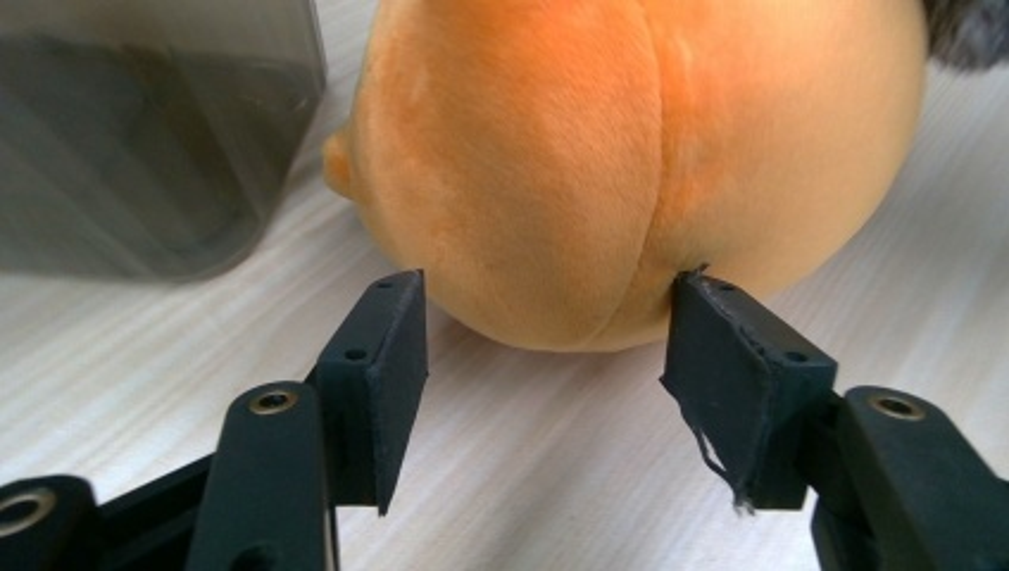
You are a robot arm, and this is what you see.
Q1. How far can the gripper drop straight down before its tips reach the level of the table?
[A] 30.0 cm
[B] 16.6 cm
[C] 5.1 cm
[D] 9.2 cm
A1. [C]

